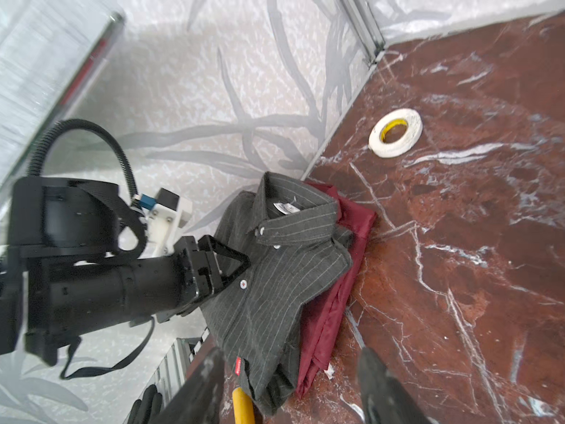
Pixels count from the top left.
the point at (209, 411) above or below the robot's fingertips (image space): Below
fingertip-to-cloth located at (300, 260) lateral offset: Right: 0.017 meters
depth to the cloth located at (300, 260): 0.281 meters
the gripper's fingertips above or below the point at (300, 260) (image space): Below
